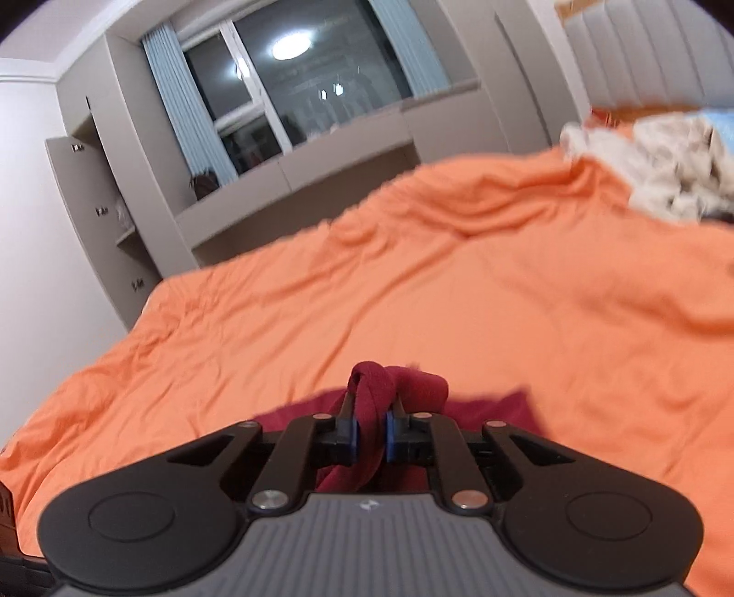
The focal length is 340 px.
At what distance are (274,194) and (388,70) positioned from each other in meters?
1.426

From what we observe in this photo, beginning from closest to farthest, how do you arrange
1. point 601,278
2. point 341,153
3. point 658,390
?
point 658,390 → point 601,278 → point 341,153

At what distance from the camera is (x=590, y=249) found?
38.5 centimetres

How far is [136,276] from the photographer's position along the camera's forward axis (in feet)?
6.128

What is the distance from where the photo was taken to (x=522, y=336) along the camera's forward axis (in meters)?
0.355

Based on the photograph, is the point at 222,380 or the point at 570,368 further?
the point at 222,380

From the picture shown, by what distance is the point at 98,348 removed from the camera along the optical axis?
145.6 cm

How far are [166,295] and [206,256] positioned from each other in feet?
2.661

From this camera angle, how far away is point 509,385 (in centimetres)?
29.8

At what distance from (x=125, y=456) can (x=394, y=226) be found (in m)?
0.772

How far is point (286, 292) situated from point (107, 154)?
1820 millimetres

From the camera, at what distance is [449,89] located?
1.453 m

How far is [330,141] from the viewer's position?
1558 millimetres

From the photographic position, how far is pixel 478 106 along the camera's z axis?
147.0cm

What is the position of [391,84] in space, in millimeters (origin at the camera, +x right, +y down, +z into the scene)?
(153, -1750, 2103)

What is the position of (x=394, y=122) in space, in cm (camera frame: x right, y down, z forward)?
(12.3, -99.2, 152.0)

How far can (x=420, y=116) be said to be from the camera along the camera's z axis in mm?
1506

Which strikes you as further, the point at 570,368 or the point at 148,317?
the point at 148,317

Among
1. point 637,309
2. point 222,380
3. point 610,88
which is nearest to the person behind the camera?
point 637,309

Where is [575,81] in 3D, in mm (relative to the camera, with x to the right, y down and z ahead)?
(1166, -1348, 1316)

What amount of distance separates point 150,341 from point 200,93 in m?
2.090

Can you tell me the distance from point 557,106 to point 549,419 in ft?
6.473
